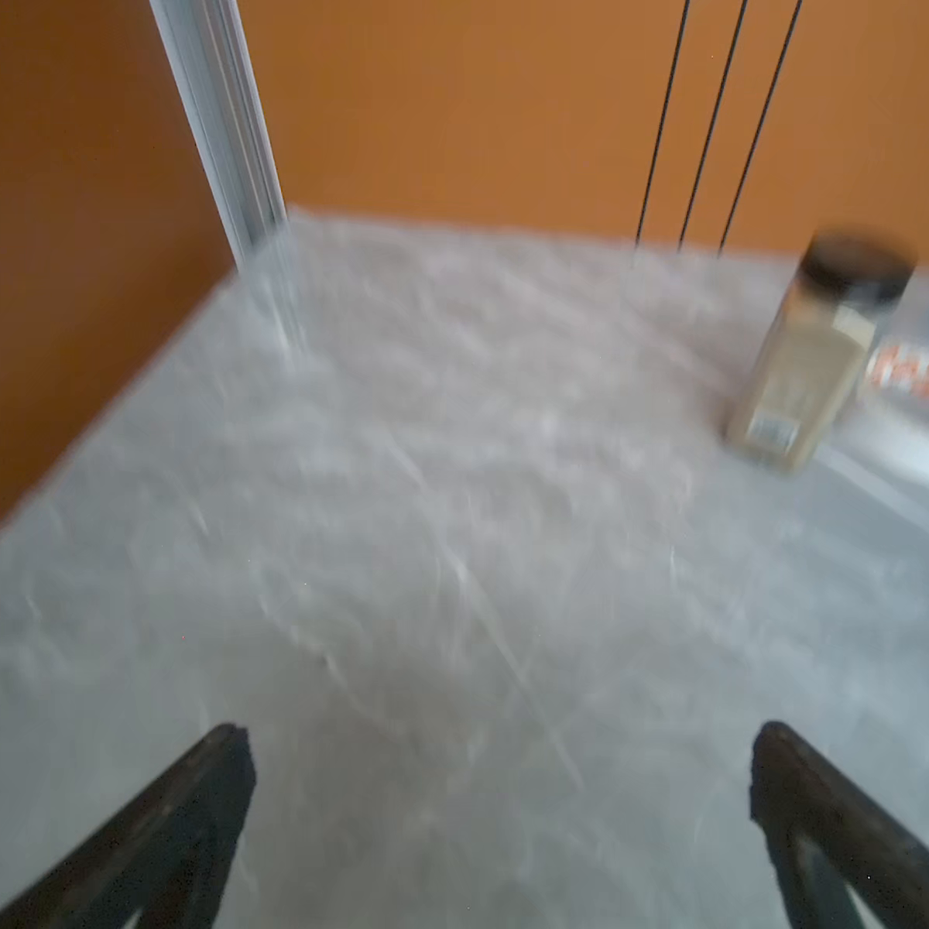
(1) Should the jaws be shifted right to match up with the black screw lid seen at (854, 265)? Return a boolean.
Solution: true
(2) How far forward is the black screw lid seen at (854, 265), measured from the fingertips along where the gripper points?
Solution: I'd say 16.7 centimeters.
